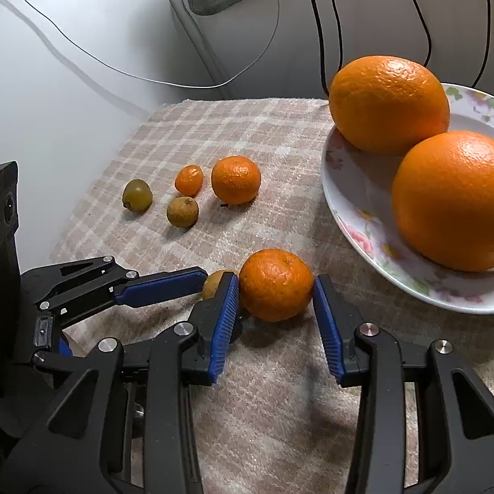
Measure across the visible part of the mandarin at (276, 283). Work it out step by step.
True size ≈ 3.6 cm
Edge pixels: (276, 248), (276, 322)
Size in the image = 322 - 248 = 74 px
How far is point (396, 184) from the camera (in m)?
0.108
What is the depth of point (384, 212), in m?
0.134
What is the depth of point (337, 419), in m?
0.092
